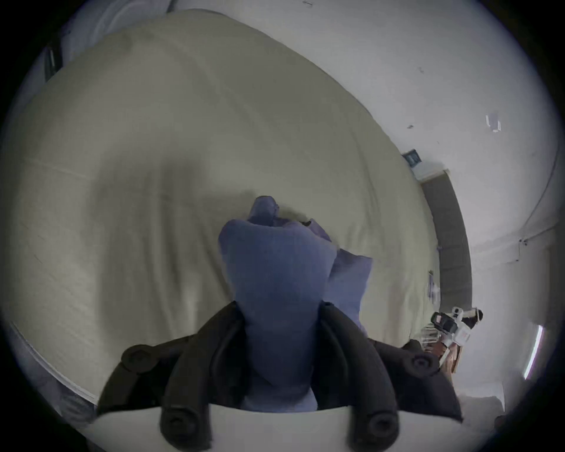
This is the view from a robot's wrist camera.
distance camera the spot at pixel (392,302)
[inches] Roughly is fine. 13 in or so.
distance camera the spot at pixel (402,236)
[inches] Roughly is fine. 18 in or so.
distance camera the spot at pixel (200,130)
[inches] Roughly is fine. 6 in or so.
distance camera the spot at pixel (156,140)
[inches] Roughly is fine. 5 in or so.
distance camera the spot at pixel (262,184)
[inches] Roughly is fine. 8 in or so.
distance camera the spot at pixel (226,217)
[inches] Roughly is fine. 6 in or so.
